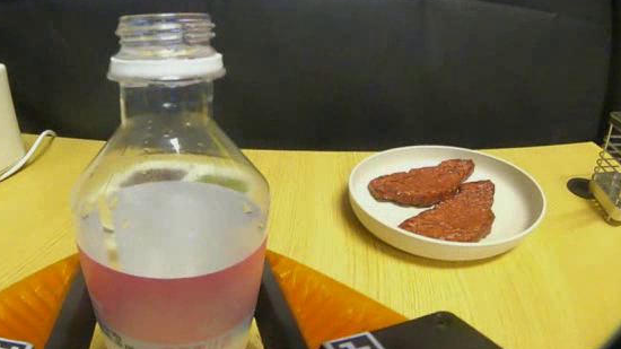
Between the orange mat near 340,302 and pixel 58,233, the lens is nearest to the orange mat near 340,302.
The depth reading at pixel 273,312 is 4.3 inches.
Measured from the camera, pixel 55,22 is 16.4 inches away.
